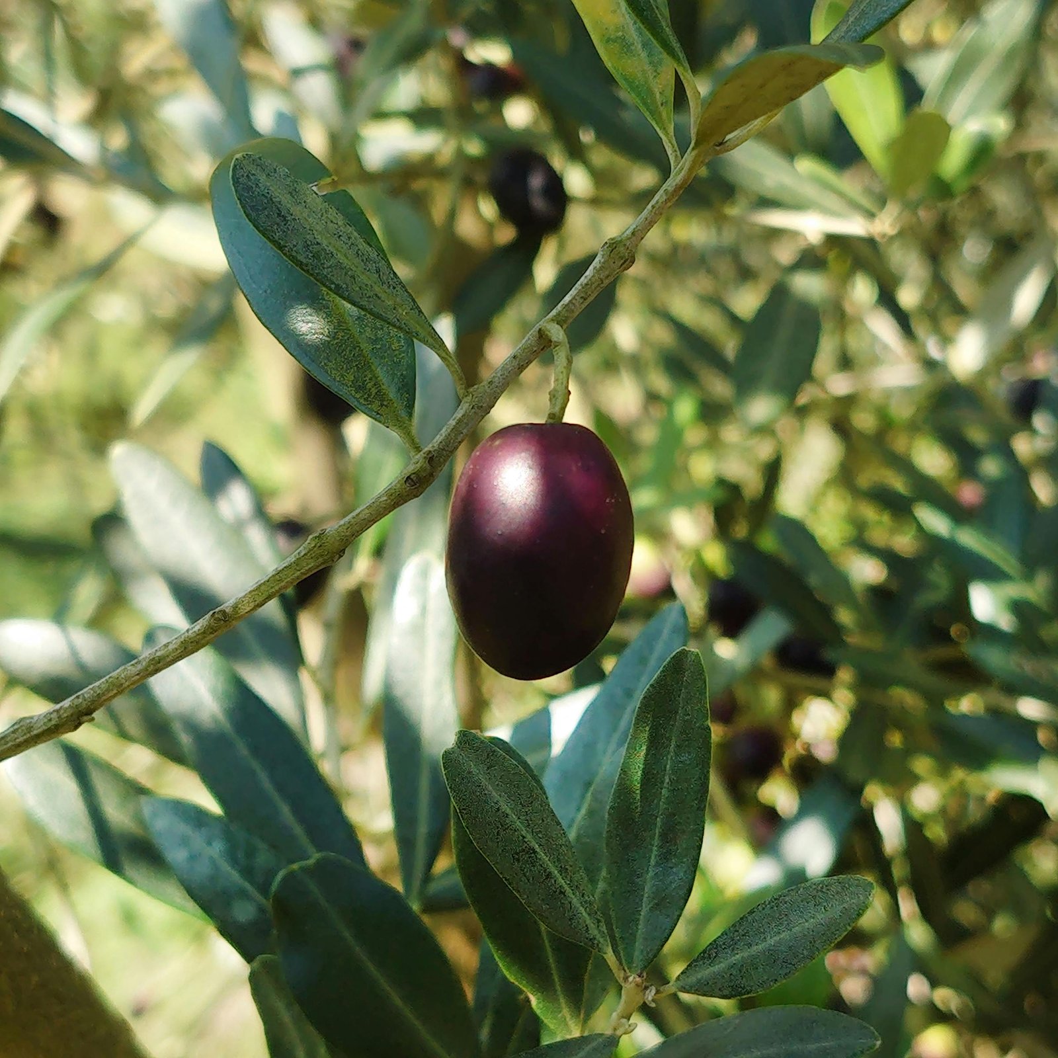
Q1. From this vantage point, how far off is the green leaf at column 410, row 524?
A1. approximately 20.8 cm

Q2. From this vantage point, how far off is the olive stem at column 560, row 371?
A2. approximately 13.7 cm

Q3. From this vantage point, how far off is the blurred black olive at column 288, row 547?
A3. approximately 27.0 cm

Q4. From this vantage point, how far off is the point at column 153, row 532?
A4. approximately 19.1 cm

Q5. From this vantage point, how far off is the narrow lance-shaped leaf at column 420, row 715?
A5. approximately 17.9 cm

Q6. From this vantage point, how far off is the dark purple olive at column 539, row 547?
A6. approximately 13.5 cm

